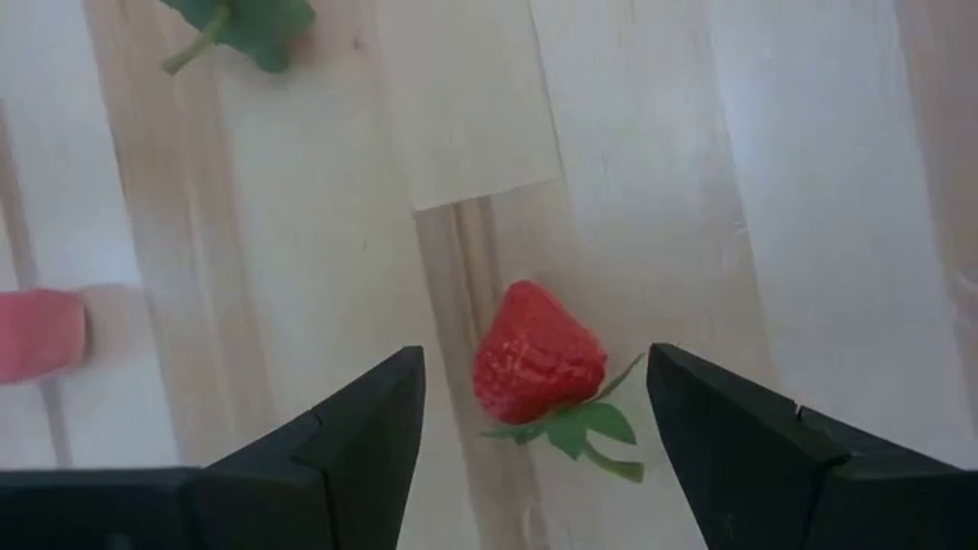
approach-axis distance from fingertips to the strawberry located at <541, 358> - 0.5 cm
